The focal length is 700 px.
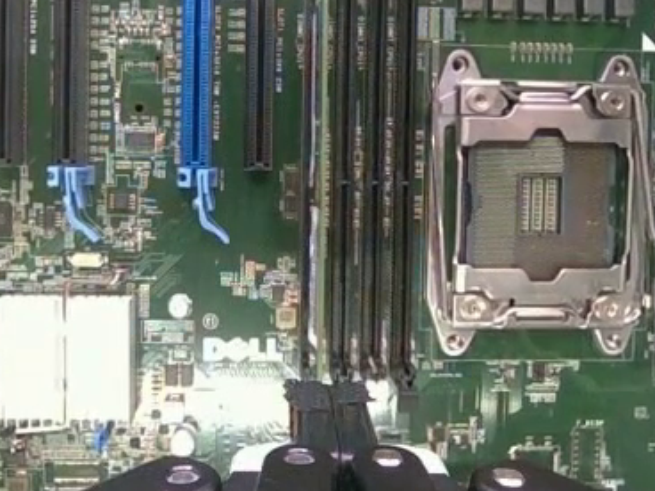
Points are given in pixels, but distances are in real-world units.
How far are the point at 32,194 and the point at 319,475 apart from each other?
16.4cm

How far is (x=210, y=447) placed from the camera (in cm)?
24.2

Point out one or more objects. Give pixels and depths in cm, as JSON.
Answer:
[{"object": "ram", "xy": [312, 160], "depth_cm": 23.3}]

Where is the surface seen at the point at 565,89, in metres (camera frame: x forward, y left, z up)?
(0.236, -0.080, 0.053)

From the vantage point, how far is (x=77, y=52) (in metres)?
0.22

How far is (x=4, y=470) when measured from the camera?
0.24 metres

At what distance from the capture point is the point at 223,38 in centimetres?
22.8

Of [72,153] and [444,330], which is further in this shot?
[444,330]

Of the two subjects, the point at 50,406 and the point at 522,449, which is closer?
the point at 50,406

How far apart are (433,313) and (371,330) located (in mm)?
22

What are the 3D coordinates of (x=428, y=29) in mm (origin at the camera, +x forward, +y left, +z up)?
(234, -34, 73)

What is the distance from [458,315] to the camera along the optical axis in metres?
0.24

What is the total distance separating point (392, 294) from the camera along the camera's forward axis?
240 millimetres

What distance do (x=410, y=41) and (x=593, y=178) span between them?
7.8cm

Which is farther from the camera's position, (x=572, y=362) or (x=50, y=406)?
(x=572, y=362)

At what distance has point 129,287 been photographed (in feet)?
0.77

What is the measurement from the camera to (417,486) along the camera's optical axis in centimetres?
10.3

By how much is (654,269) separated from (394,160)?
97mm
